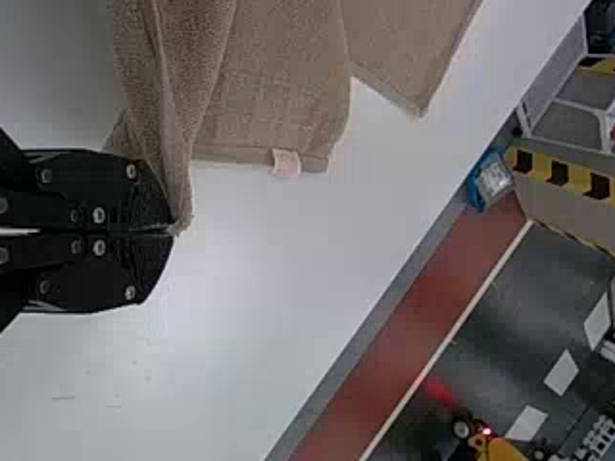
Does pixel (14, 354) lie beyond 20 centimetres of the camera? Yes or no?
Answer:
Yes.
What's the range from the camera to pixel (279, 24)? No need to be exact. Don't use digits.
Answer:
Thirty-one centimetres.
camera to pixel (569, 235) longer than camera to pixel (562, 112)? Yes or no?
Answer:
Yes.
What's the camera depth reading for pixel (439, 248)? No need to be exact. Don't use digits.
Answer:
Two hundred twenty-nine centimetres.
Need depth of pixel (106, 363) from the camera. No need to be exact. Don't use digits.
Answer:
Thirty-six centimetres.
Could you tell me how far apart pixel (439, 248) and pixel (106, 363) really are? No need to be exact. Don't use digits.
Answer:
Two hundred thirteen centimetres.
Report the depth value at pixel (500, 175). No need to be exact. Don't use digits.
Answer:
Two hundred nine centimetres.
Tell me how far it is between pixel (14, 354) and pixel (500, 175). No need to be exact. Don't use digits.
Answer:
Two hundred eighteen centimetres.
